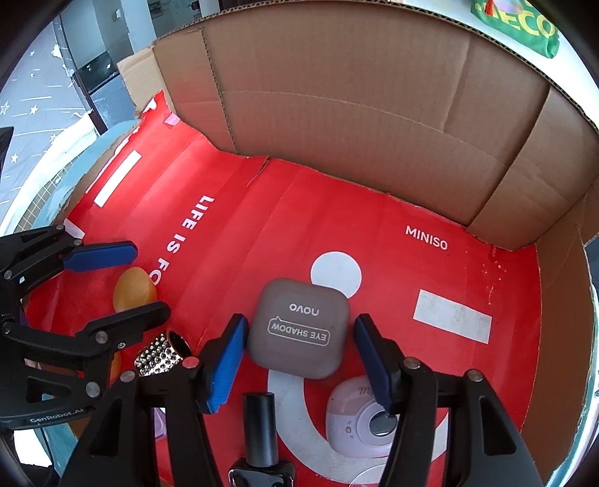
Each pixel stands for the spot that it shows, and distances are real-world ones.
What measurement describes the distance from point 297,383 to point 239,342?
40 mm

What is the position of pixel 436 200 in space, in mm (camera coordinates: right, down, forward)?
(99, -44, 142)

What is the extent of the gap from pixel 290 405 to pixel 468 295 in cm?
13.5

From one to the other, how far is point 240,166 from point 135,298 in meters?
0.137

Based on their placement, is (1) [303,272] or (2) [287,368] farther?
(1) [303,272]

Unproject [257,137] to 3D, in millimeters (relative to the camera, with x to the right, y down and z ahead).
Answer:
(-36, -102, 169)

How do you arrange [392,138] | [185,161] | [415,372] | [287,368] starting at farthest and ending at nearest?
[185,161] → [392,138] → [287,368] → [415,372]

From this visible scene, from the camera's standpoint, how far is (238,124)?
16.3cm

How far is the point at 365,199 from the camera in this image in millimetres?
162

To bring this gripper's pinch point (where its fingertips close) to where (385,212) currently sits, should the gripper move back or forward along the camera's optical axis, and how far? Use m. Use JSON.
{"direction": "forward", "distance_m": 0.027}

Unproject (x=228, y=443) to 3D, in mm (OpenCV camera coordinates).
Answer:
(-41, 105, 95)

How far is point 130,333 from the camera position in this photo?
3.54 inches

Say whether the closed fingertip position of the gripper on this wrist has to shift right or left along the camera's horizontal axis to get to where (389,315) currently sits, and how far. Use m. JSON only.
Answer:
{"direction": "right", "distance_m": 0.052}

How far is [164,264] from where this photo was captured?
0.148 meters

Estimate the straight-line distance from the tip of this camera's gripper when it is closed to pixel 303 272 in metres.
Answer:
0.031

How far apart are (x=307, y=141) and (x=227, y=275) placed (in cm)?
11.2

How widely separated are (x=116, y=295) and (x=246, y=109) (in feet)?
0.548

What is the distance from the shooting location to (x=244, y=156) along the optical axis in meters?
0.192

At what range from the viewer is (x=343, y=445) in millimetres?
80

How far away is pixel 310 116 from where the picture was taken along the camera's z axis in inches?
5.27

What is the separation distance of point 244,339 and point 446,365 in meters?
0.122

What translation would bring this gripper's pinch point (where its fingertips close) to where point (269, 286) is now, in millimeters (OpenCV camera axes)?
(-17, -23, -12)

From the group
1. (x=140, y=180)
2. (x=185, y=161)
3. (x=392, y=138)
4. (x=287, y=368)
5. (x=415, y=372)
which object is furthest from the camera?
(x=185, y=161)

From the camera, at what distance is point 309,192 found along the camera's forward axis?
165mm

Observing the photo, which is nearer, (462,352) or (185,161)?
(462,352)

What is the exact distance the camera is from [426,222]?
0.151 m

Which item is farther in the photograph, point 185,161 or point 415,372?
point 185,161
